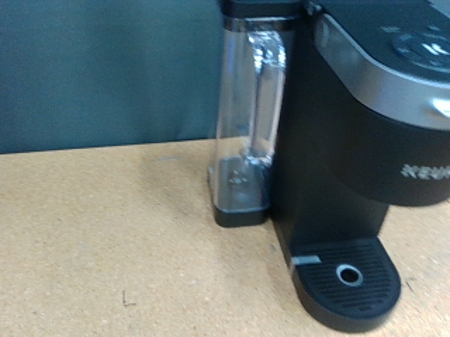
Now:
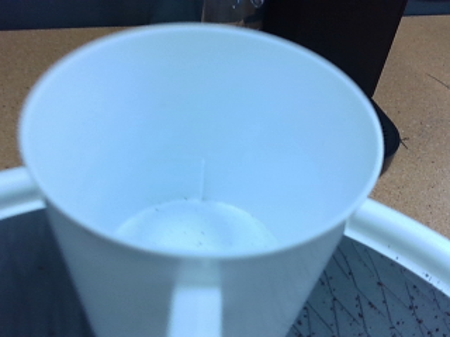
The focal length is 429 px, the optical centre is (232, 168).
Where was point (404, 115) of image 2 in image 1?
[412, 249]
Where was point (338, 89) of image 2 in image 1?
out of view
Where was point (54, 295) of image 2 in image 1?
out of view
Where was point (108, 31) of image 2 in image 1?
[137, 149]
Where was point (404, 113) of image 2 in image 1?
[412, 245]
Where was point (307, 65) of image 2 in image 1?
out of view
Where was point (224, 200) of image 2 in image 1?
out of view
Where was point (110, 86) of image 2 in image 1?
out of view
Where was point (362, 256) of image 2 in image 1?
out of view
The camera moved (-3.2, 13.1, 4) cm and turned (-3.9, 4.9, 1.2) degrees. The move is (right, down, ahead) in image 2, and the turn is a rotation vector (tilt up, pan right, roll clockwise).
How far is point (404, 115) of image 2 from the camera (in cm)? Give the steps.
Same point in image 1: (412, 249)
Lens distortion: small
With the camera's turn undone = (412, 249) rotated by (3.9, -4.9, -1.2) degrees = (370, 214)
Parallax in y = 214 - 115 = 99 px
Pixels from centre = 214 - 168 = 46 px
Depth = (focal length · move down - pixels from centre · move ahead) / parallax = (429 · 13.1 - 46 · 4) / 99 = (5619.9 - 184) / 99 = 5435.9 / 99 = 54.9 cm
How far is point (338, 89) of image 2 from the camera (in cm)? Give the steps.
Same point in image 1: out of view, so can't triangulate
Depth by eye ≈ 10.5 cm
